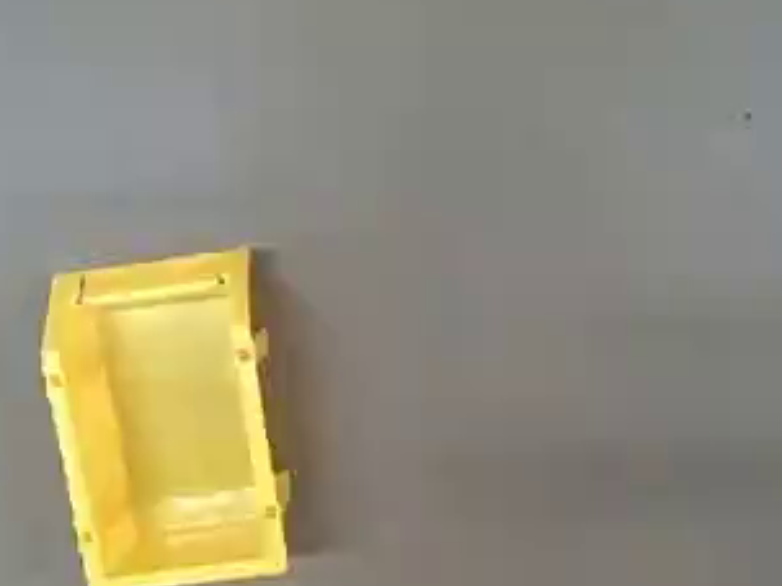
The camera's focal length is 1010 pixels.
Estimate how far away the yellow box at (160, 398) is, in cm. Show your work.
Real size ≈ 18.8 cm
Opposite edges: (139, 264), (190, 585)
Apparent size = √((190 - 139)² + (585 - 264)²) = 325 px
Depth = focal length · real size / apparent size = 1010 · 18.8 / 325 = 58.4 cm
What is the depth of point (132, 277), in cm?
58.3
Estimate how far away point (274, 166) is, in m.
0.593
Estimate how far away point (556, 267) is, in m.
0.607
